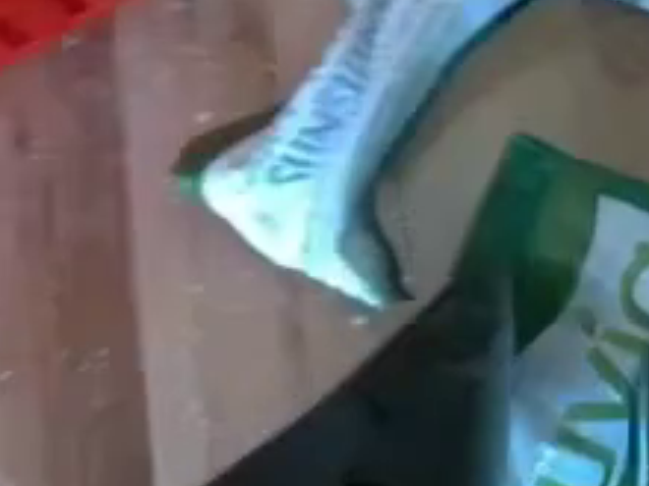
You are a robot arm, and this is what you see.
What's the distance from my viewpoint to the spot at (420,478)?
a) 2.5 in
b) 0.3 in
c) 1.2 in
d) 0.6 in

a)

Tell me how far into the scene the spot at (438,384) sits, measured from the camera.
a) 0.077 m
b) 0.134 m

a)

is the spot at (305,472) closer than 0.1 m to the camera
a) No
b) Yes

b)

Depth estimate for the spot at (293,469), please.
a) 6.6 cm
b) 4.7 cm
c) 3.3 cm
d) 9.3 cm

a)

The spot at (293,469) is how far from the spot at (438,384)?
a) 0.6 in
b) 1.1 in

a)

